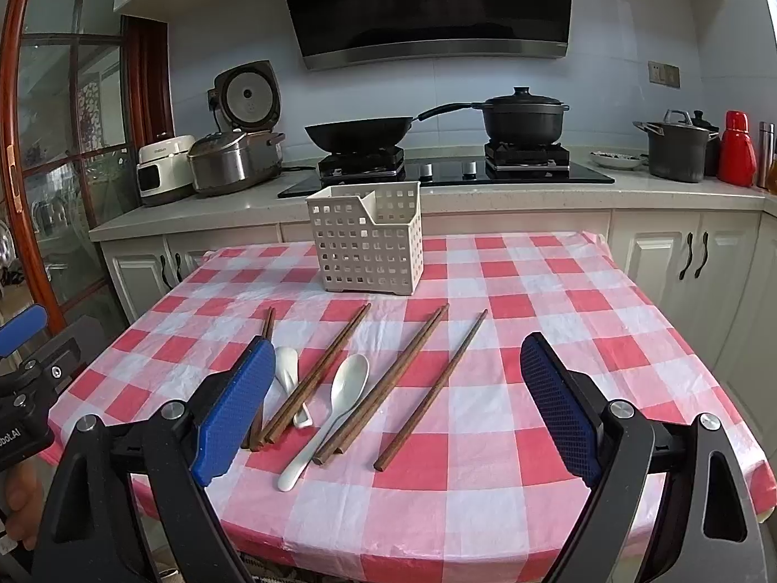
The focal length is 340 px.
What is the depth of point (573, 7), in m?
0.92
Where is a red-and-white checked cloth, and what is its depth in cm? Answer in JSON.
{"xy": [478, 503], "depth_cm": 19.1}
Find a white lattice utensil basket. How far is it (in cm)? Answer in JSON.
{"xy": [367, 227], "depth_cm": 45.5}
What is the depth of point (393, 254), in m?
0.46
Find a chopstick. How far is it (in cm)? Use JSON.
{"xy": [423, 407], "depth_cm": 28.4}
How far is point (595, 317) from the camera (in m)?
0.38
